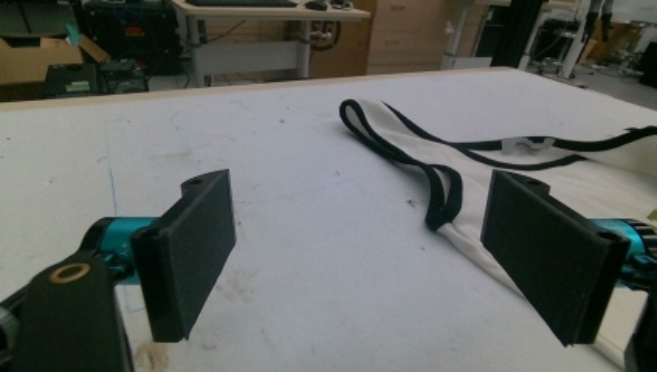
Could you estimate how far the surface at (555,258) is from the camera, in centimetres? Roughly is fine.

approximately 8 centimetres

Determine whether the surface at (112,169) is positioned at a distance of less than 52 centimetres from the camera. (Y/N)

Y

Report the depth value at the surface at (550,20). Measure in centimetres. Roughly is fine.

approximately 307 centimetres

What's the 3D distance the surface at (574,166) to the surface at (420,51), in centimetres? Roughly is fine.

approximately 259 centimetres

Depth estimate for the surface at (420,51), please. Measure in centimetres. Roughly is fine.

approximately 262 centimetres

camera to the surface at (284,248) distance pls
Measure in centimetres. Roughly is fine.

approximately 18 centimetres

